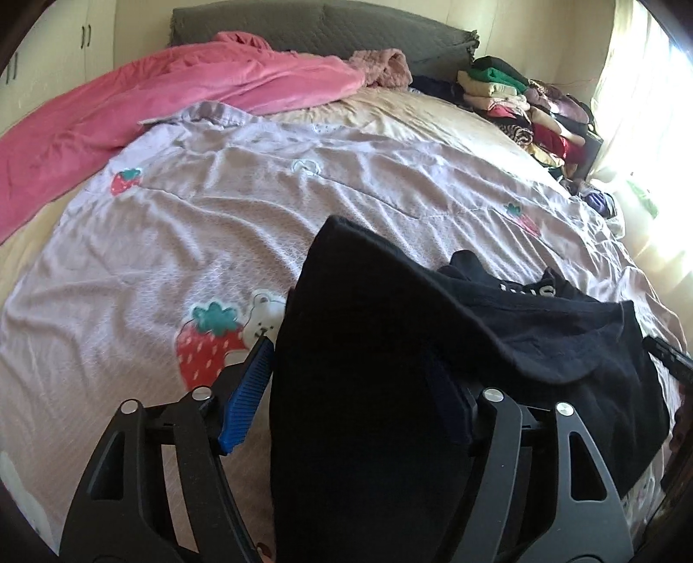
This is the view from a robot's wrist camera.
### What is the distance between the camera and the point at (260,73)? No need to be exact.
About 51 centimetres.

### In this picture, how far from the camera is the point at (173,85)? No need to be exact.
About 37 centimetres.

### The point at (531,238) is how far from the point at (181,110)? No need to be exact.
About 63 centimetres.

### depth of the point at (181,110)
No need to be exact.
About 37 centimetres.

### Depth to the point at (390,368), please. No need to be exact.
About 12 centimetres.

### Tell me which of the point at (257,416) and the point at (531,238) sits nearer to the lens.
The point at (257,416).

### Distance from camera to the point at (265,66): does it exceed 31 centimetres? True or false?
True.

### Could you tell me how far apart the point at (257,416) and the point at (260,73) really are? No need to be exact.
About 72 centimetres.

